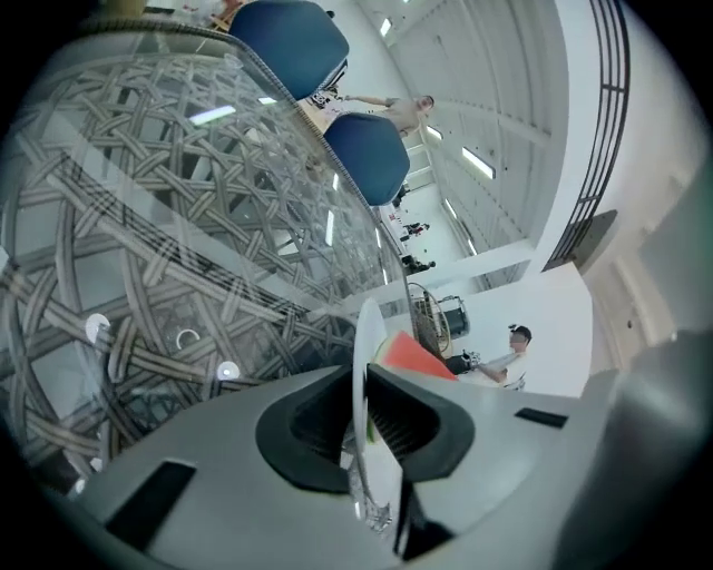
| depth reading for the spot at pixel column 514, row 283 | 2.44 metres. |
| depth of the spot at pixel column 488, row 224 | 3.36 metres. |
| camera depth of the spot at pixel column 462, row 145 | 2.87 metres. |
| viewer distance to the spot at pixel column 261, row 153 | 0.12 metres. |
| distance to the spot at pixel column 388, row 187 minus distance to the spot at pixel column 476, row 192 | -2.59 metres. |
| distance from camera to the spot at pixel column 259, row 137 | 0.12 metres. |
